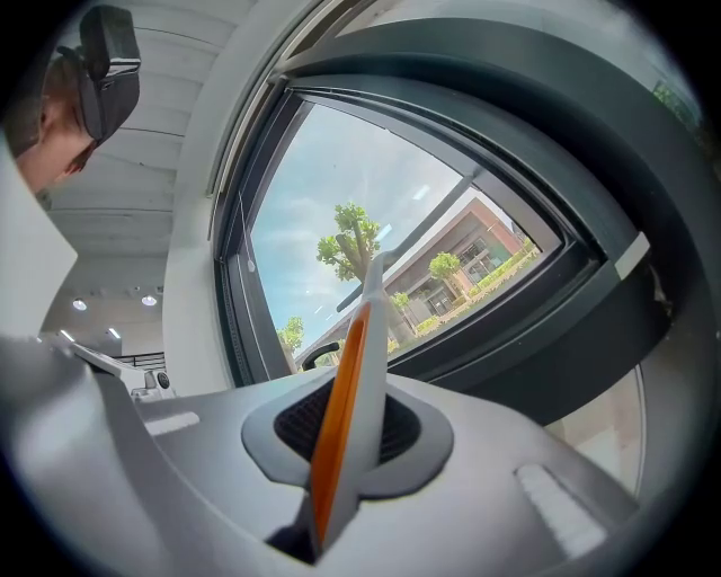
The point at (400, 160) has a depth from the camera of 22.6 cm.
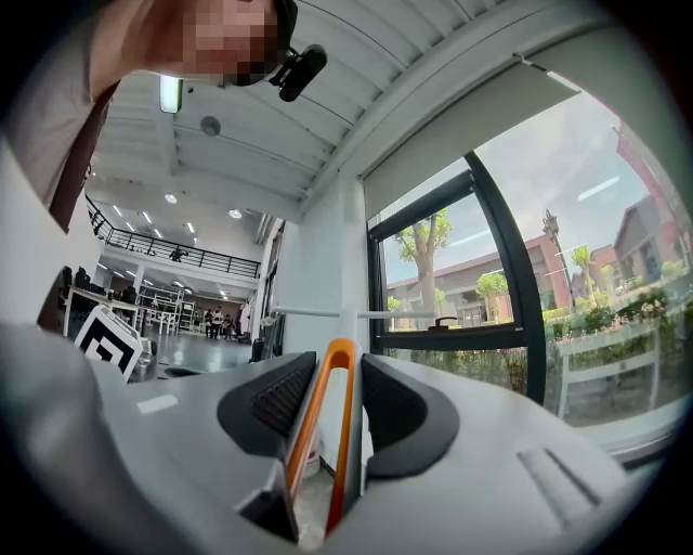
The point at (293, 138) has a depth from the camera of 146.9 cm.
